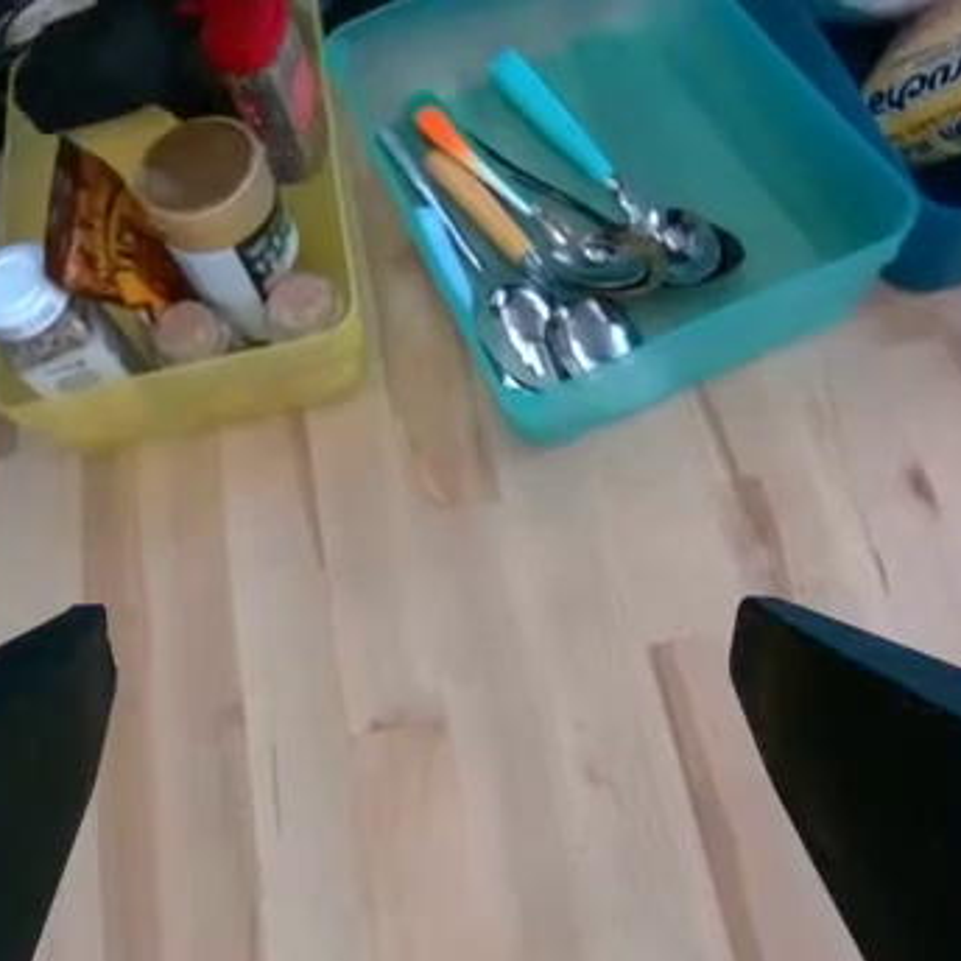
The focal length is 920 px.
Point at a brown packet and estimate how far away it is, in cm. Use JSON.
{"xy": [113, 250], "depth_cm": 42.6}
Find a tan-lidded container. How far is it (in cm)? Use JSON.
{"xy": [205, 185], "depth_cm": 38.8}
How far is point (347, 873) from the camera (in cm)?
37.2
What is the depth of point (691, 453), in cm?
41.0
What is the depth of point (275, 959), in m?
0.36
